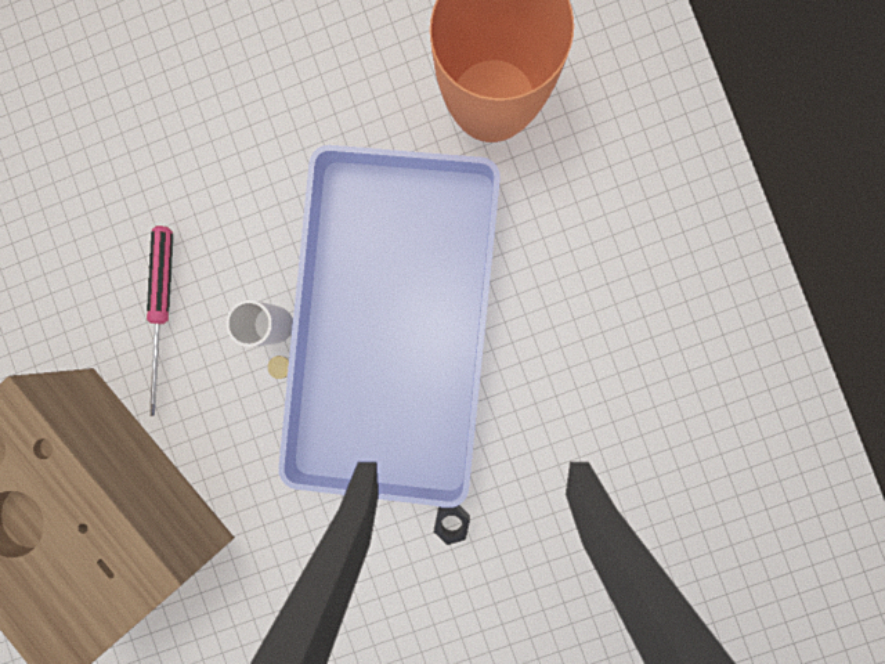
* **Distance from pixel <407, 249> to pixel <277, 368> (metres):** 0.14
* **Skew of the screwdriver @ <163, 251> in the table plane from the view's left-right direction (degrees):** 87
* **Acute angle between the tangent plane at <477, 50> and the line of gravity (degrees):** 14
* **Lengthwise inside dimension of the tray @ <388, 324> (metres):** 0.25
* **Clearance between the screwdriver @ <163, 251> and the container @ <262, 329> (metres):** 0.07
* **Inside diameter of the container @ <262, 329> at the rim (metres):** 0.03
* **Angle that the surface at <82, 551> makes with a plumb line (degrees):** 90
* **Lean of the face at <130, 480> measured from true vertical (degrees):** 0
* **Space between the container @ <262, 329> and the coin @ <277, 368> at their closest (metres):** 0.01
